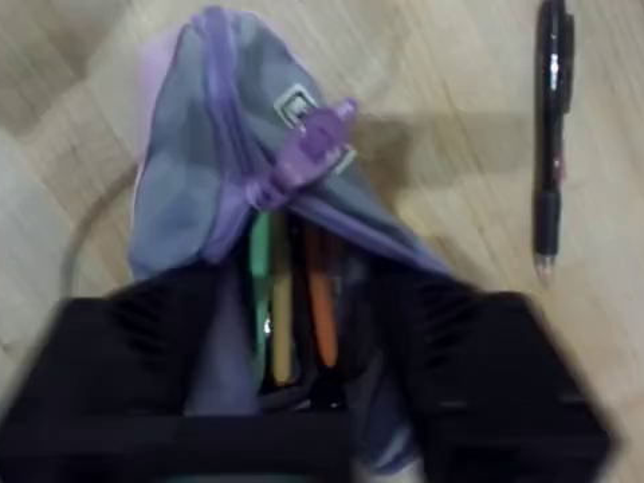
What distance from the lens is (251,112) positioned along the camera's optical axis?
186 mm

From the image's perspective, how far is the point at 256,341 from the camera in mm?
232

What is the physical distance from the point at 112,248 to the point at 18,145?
0.069m

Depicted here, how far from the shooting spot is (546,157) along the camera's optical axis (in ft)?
0.861

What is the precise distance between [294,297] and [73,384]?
121 mm

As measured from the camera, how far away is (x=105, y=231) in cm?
25.3

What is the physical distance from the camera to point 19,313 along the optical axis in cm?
25.8

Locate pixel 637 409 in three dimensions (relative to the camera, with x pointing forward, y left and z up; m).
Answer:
(0.306, -0.187, -0.100)

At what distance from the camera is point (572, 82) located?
10.04 inches

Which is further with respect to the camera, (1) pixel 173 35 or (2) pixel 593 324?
(2) pixel 593 324

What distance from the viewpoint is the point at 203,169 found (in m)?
0.189

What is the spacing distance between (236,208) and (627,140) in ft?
0.704

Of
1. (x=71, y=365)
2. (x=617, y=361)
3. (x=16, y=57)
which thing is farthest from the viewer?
(x=617, y=361)

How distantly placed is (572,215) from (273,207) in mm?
178

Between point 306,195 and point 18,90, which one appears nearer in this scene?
point 306,195

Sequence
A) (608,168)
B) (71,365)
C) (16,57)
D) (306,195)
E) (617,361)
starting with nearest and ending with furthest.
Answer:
(71,365), (306,195), (16,57), (608,168), (617,361)

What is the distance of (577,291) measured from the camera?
286mm

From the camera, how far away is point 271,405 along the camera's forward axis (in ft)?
0.813

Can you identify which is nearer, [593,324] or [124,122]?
[124,122]

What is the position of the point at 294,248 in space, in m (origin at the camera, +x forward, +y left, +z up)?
(0.227, 0.013, -0.003)

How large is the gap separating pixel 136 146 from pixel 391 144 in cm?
13.1

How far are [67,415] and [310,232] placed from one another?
12.4cm

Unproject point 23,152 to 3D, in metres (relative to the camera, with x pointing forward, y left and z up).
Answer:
(0.240, 0.152, 0.045)
